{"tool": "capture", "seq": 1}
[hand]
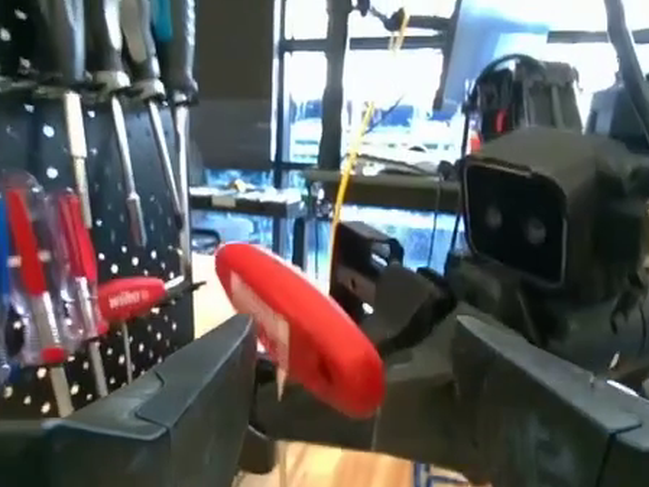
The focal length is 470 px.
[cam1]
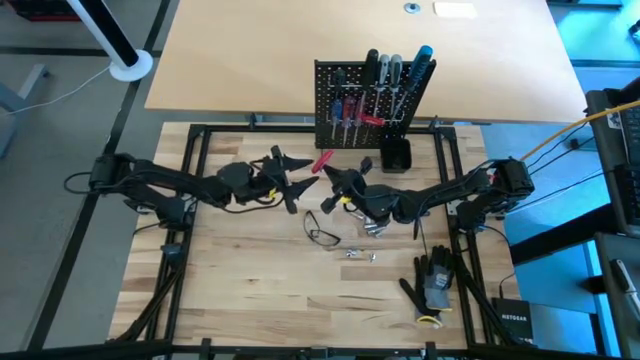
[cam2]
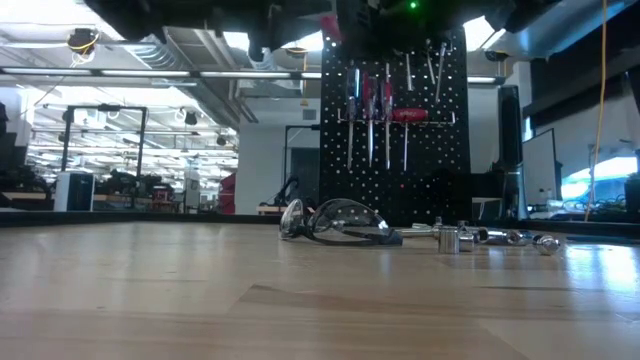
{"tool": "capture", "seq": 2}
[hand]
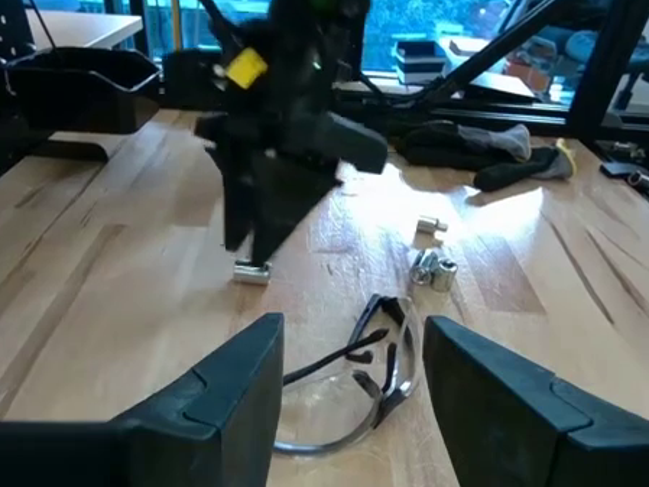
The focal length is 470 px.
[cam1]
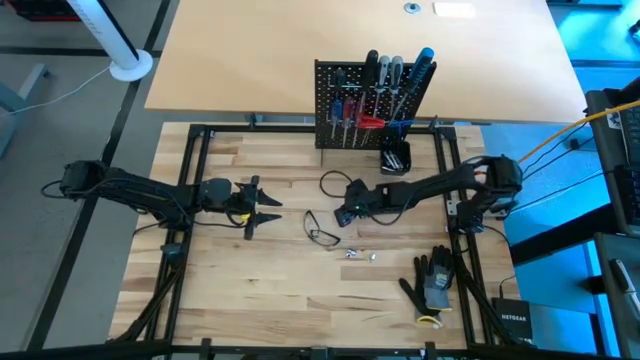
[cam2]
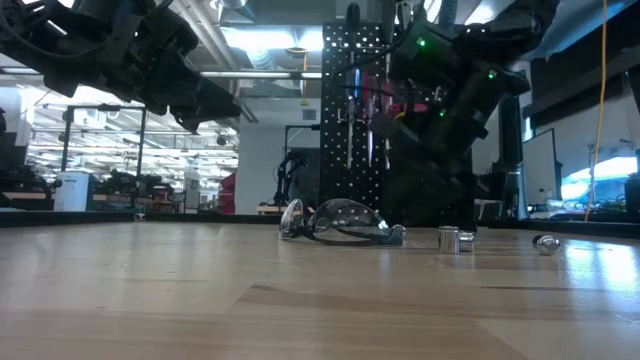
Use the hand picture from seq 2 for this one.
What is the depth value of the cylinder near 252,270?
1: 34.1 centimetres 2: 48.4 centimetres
1

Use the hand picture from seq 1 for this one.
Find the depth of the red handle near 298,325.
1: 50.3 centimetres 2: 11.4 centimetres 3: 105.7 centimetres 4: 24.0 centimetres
2

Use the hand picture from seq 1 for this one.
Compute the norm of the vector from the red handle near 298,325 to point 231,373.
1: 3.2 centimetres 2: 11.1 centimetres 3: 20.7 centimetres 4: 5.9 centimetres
1

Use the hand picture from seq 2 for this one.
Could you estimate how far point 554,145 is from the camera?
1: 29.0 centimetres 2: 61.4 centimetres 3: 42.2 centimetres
2

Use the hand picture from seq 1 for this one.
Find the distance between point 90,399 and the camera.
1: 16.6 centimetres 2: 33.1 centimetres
2

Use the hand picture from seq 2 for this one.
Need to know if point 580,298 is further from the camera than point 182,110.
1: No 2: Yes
1

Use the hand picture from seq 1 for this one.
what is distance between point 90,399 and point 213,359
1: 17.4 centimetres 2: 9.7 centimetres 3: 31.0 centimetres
3

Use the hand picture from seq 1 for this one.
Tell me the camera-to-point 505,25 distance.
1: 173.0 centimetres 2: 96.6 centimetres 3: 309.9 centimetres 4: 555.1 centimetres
2

